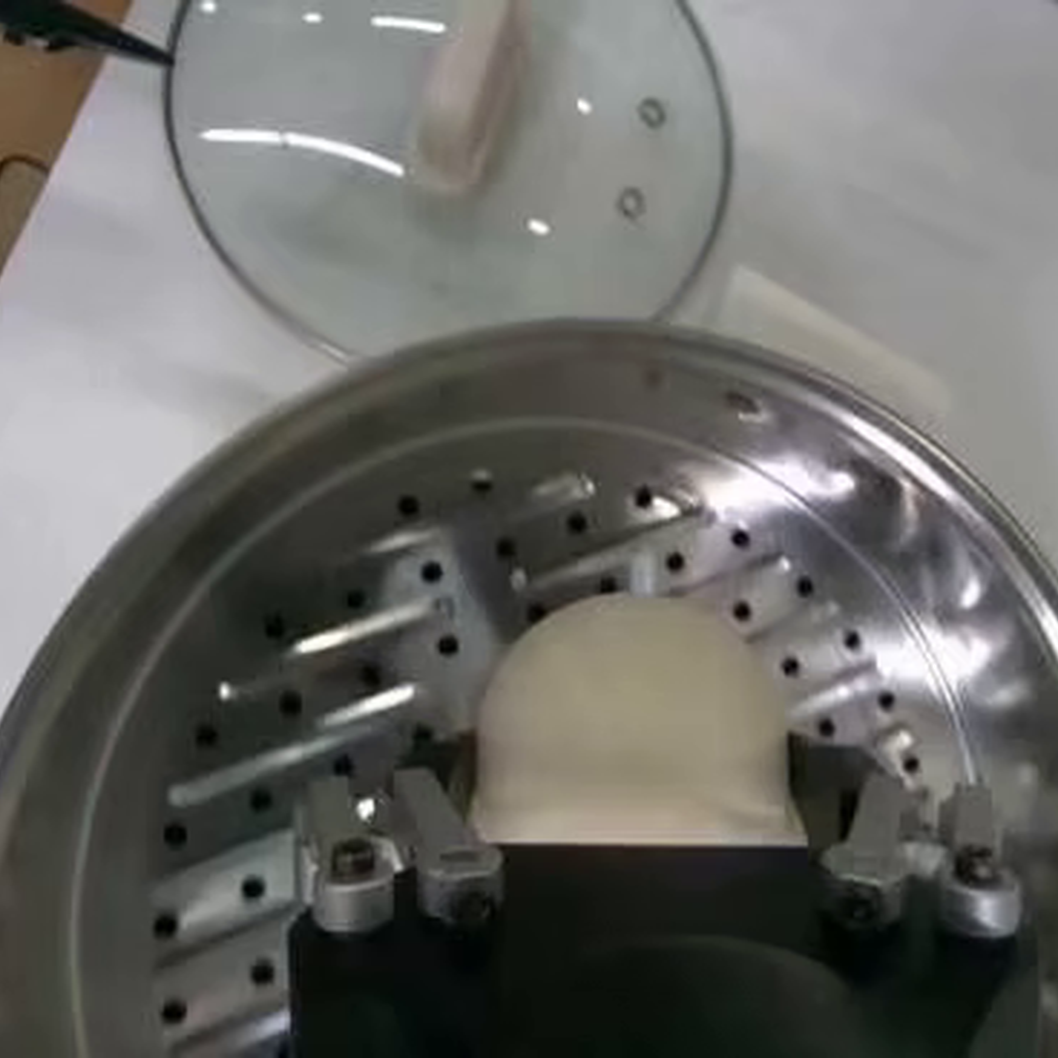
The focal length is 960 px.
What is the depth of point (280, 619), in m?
0.286
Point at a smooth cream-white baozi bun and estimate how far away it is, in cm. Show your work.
Location: (622, 725)
Edges: (478, 720), (786, 720)
Apparent span = 786 - 478 = 308 px
True span: about 7.7 cm
Distance from the camera = focal length * true span / apparent span = 960 * 7.7 / 308 = 24.0 cm
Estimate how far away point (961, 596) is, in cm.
28.5
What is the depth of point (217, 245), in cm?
45.3
